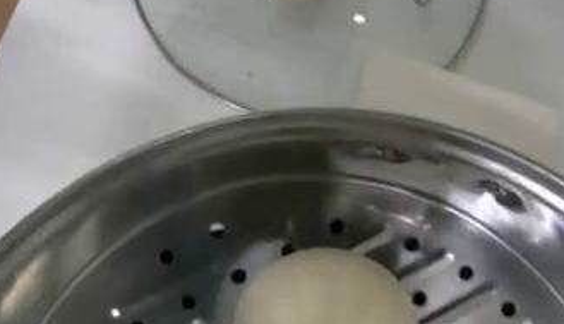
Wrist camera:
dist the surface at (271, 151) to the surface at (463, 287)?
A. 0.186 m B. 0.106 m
B. 0.106 m
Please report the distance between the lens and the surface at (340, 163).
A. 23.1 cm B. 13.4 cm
A. 23.1 cm
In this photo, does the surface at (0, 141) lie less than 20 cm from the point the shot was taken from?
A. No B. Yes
A. No
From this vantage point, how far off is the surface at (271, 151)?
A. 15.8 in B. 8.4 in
B. 8.4 in
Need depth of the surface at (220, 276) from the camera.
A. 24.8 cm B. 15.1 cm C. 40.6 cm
A. 24.8 cm
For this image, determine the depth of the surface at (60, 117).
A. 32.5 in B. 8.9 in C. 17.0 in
C. 17.0 in
